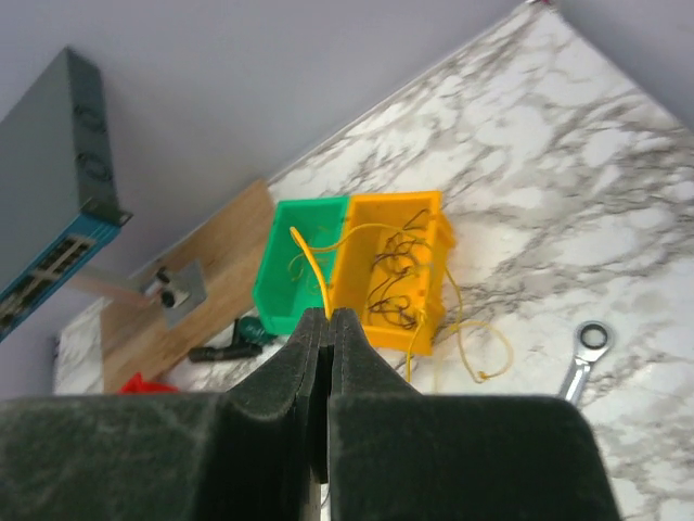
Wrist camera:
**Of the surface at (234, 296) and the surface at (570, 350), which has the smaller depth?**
surface at (570, 350)

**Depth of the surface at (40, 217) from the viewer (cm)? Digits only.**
42.1

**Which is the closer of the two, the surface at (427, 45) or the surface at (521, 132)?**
surface at (521, 132)

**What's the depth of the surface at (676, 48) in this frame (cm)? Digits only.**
44.0

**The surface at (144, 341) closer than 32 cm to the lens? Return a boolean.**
false

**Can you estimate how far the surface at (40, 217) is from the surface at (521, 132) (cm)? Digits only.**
56.0

